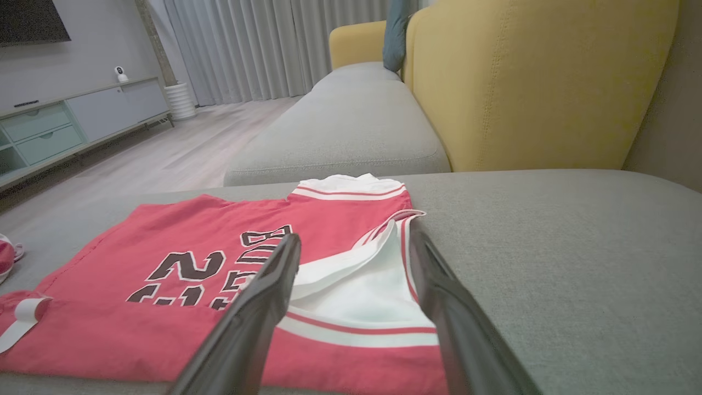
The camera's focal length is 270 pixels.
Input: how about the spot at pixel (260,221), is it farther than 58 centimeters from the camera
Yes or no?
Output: No.
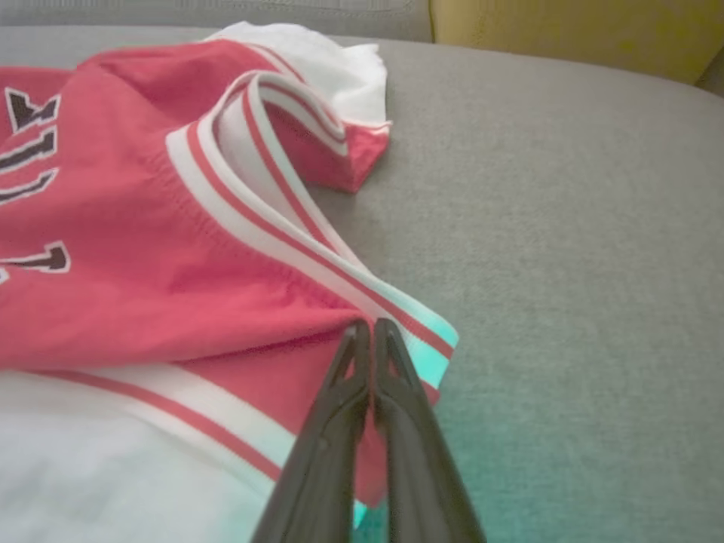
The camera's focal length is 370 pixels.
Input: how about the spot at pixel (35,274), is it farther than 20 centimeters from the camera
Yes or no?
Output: No.
